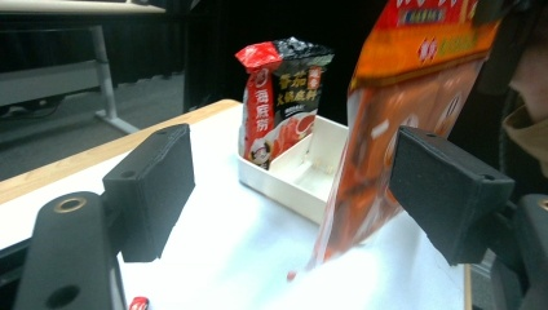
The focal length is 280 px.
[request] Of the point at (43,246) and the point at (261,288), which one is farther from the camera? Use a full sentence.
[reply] Looking at the point at (261,288) and the point at (43,246), the one further back is the point at (261,288).
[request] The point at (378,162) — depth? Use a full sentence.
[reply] The point at (378,162) lies at roughly 7.3 inches from the camera.
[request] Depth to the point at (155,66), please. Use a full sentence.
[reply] The camera is separated from the point at (155,66) by 95.5 inches.
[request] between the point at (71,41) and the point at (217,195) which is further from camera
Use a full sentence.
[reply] From the camera's viewpoint, the farther of the point at (71,41) and the point at (217,195) is the point at (71,41).
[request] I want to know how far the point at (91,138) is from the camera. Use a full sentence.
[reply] In camera coordinates, the point at (91,138) has a depth of 63.8 inches.
